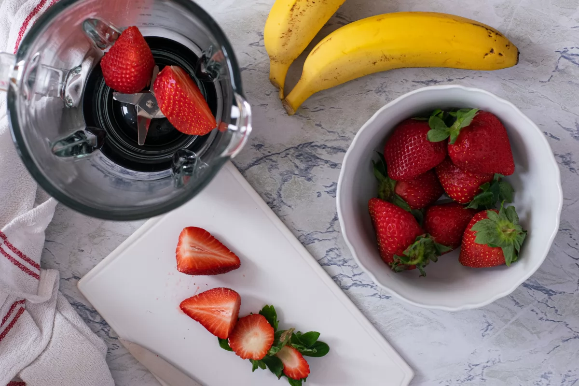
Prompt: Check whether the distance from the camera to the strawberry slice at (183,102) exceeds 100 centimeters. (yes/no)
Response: No.

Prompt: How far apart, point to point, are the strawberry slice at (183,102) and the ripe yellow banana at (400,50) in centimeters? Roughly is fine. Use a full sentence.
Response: Measured point to point, the strawberry slice at (183,102) and the ripe yellow banana at (400,50) are 17 centimeters apart.

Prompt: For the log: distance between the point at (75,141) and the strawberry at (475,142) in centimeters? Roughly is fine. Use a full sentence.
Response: Measured point to point, the point at (75,141) and the strawberry at (475,142) are 29 centimeters apart.

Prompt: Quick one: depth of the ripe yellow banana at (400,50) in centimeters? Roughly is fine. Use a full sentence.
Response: The depth of the ripe yellow banana at (400,50) is 51 centimeters.

